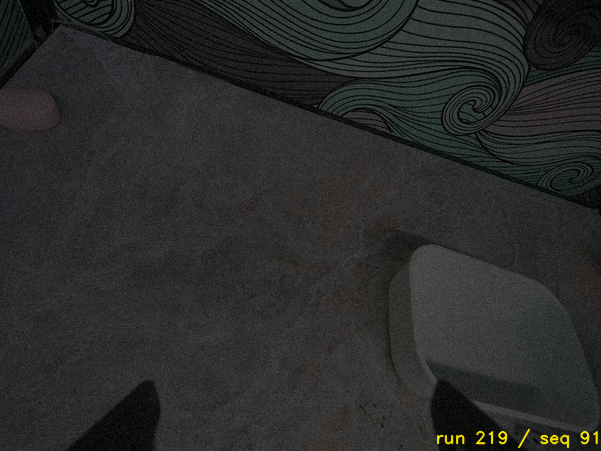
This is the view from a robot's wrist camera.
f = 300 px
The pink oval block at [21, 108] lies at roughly 31.9 cm from the camera.
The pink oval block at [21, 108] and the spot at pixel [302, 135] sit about 35.4 cm from each other.
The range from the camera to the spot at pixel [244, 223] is 37.6 cm.
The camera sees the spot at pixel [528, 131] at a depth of 60.9 cm.
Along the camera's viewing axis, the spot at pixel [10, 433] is 22.4 cm out.
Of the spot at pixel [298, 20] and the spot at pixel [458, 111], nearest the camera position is the spot at pixel [298, 20].
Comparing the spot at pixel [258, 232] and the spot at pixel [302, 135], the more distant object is the spot at pixel [302, 135].
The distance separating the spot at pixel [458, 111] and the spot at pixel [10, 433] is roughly 72.8 cm.
